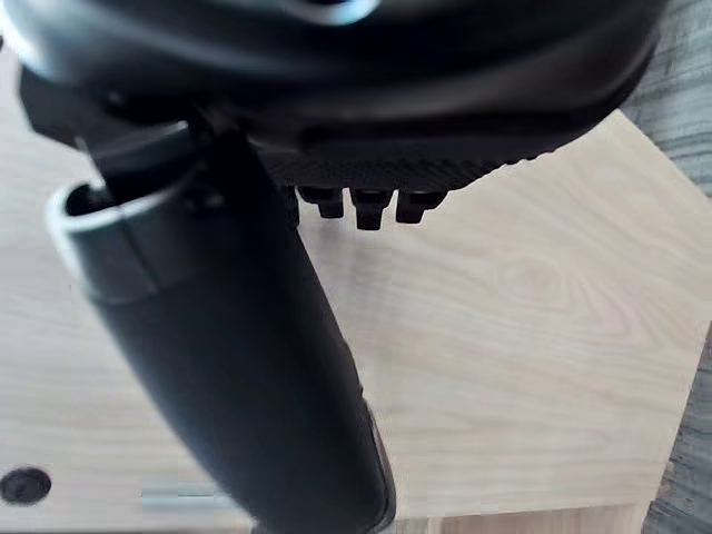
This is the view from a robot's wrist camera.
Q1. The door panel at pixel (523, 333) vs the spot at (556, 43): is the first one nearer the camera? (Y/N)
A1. N.

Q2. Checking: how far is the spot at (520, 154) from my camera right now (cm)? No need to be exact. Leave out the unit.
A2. 7

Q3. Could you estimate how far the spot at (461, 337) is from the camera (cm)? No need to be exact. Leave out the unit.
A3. 29

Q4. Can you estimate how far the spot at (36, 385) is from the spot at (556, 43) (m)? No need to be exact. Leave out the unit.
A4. 0.26

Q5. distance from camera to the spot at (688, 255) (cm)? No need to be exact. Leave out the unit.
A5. 41

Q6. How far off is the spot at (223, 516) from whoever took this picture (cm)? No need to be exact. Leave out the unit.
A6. 23

